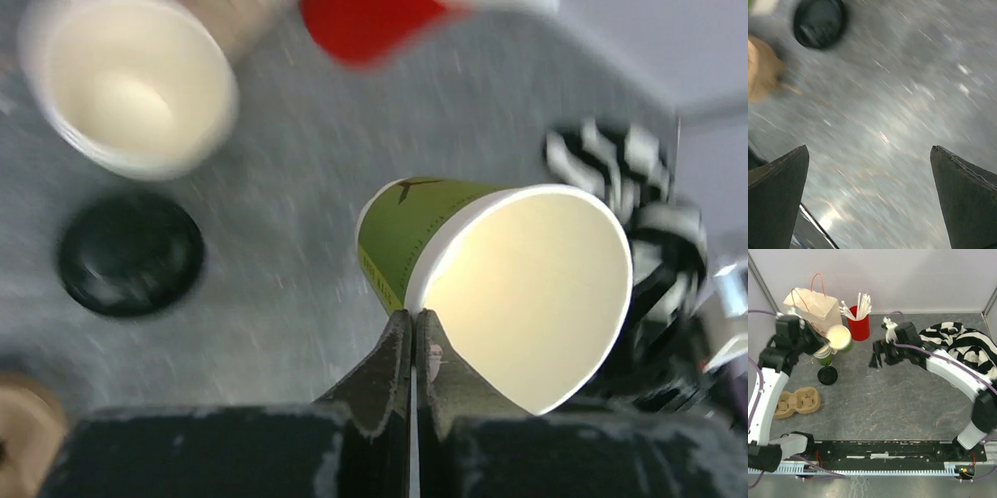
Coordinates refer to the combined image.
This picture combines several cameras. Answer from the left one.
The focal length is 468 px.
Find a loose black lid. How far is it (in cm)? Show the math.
Location: (128, 253)
Endpoints: (103, 197), (156, 312)
Span in the image = sqrt((156 - 103)^2 + (312 - 197)^2) = 127 px
Real span: about 9.0 cm
Depth = focal length * real span / span in the image = 468 * 9.0 / 127 = 33.2 cm
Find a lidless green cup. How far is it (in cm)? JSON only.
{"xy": [409, 221], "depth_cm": 16.9}
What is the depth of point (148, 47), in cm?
23.5
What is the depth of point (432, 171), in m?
0.53
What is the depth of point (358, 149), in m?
0.47
